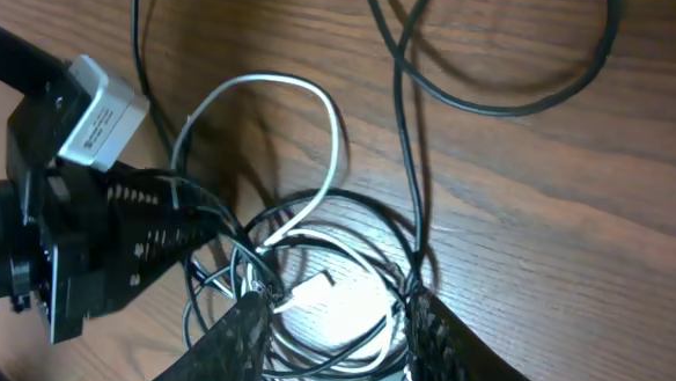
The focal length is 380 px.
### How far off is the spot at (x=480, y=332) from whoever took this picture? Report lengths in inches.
8.2 in.

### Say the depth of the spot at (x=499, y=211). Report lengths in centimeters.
19.6 cm.

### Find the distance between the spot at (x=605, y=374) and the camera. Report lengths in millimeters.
187 mm.

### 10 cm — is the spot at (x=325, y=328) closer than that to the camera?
No.

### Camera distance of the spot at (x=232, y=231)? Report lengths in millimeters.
251 mm.

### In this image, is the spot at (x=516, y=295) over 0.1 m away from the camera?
Yes.

